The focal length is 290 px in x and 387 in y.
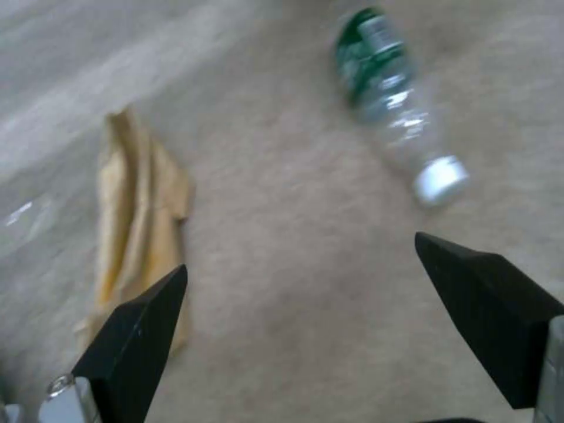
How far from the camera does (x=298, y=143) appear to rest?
0.303 meters

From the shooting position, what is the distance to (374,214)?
0.852ft

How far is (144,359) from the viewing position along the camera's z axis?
0.091 m

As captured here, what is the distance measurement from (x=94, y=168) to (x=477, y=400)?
0.400 metres

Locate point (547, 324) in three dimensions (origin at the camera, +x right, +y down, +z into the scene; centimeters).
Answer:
(6.7, 2.2, 7.2)

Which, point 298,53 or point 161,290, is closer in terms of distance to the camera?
point 161,290

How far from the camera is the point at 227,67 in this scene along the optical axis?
0.364 meters

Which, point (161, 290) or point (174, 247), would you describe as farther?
point (174, 247)

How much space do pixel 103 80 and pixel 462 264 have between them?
17.64 inches

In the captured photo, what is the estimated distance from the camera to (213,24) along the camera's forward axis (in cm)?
40.4

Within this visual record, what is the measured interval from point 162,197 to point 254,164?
0.306 feet

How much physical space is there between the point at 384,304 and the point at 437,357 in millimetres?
45

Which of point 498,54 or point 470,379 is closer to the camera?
point 470,379

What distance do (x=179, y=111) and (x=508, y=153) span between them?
0.347m

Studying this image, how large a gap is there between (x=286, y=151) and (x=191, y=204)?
0.346ft

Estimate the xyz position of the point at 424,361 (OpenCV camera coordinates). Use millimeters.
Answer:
(105, 85, 210)

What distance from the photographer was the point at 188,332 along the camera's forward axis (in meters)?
0.244

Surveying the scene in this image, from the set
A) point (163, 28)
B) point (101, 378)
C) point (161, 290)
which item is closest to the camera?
point (101, 378)

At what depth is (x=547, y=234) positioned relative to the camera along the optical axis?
0.231m

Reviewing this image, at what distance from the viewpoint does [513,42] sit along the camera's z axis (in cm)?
31.3

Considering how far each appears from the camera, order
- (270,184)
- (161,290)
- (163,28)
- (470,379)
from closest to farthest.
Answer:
(161,290), (470,379), (270,184), (163,28)

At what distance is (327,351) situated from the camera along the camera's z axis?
0.222 m

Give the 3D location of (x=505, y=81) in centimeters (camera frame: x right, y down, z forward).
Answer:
(23.1, -9.7, 29.4)
